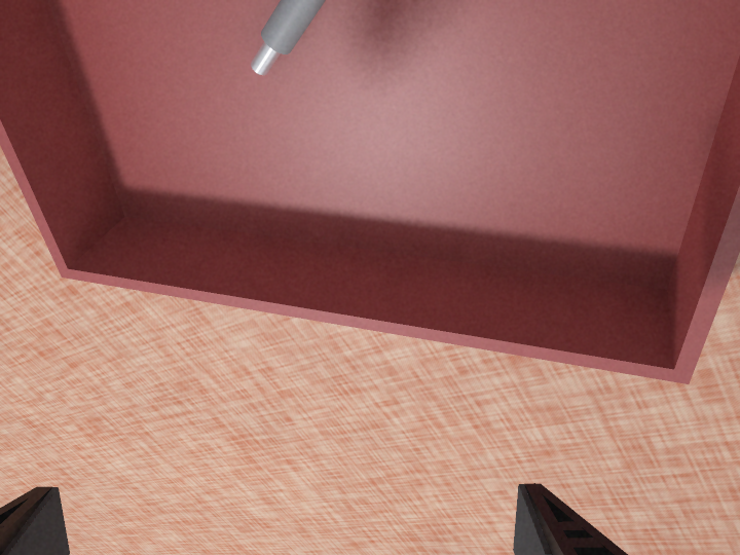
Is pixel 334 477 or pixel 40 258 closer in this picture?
pixel 40 258

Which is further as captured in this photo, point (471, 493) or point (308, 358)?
point (471, 493)

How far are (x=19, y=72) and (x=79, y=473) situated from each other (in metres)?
0.301

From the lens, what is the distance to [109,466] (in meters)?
0.385

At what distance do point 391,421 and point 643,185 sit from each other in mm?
151

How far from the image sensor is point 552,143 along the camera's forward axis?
6.74 inches

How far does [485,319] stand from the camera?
0.183 meters

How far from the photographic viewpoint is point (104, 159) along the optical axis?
22.5 cm

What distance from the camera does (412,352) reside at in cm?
24.3

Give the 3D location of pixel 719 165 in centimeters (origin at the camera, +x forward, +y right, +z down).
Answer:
(14.8, 8.3, -2.6)

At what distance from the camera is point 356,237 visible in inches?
8.36

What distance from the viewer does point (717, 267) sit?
14.2 cm

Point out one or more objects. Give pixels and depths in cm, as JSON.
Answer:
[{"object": "plug", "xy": [284, 31], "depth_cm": 16.4}, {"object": "tray", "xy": [396, 164], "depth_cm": 19.0}]

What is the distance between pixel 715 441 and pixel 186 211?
208 mm

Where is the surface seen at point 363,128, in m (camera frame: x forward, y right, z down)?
(0.186, -0.002, -0.044)

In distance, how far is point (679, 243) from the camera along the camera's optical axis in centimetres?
17.8

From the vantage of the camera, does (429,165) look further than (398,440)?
No

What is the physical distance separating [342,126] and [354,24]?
31mm
